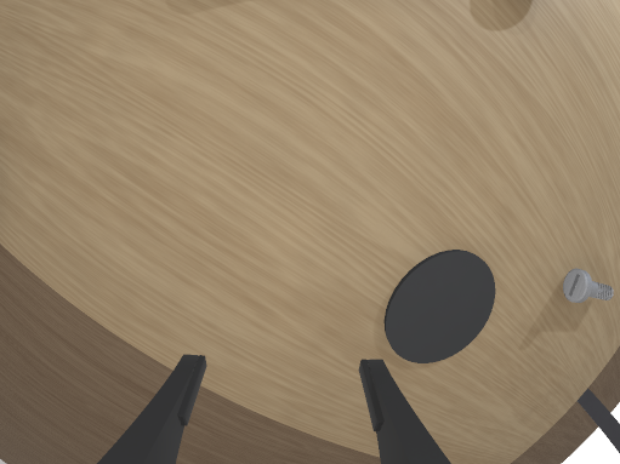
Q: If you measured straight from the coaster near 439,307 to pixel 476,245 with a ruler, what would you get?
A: Approximately 5.2 cm
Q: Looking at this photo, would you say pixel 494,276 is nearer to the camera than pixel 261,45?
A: No
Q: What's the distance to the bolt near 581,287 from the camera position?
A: Approximately 19.9 cm
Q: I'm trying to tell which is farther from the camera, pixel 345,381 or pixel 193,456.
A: Pixel 193,456
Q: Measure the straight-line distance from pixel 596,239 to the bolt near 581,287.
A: Approximately 6.3 cm
